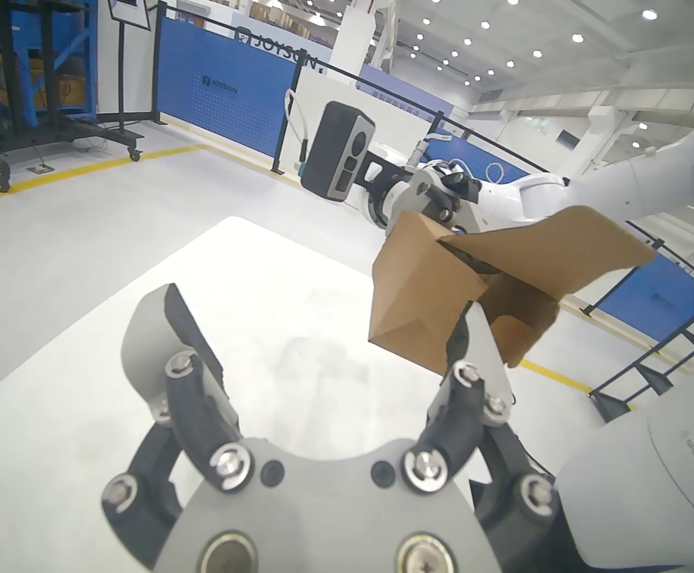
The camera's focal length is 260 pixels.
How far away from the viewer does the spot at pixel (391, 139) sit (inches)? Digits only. 104.4
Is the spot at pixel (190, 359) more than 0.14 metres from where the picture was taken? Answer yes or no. no
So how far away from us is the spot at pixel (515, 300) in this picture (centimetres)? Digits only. 14.1
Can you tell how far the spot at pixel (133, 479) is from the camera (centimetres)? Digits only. 6.3
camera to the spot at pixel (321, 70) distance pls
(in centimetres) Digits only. 259.7
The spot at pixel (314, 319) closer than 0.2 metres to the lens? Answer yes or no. no
